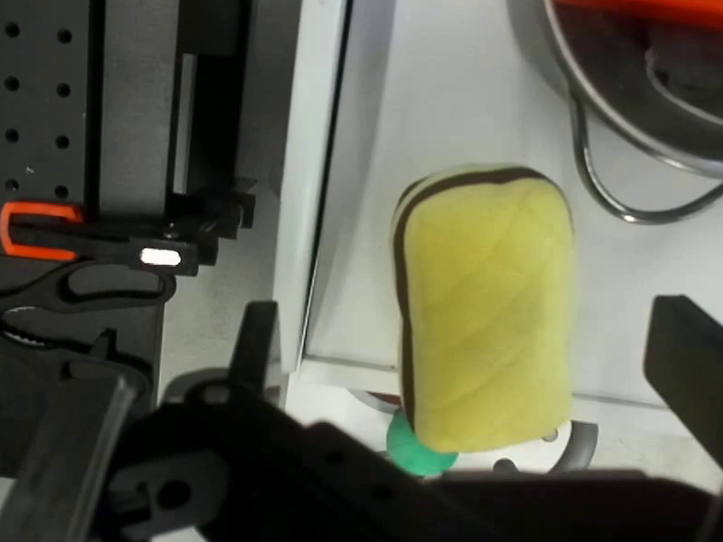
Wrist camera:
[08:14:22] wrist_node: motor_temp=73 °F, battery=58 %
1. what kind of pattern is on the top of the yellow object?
it has faint diagonal lines across it, like quilting.
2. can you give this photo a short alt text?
a gripper's view of a soft yellow object on a white surface, with a metal container nearby.
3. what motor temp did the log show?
73 °F
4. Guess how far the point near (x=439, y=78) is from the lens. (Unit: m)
About 0.214 m
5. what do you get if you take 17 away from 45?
45 minus 17 is 28.
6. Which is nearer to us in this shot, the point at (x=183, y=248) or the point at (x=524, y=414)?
The point at (x=524, y=414)
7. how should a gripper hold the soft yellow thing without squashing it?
gently, by its sides
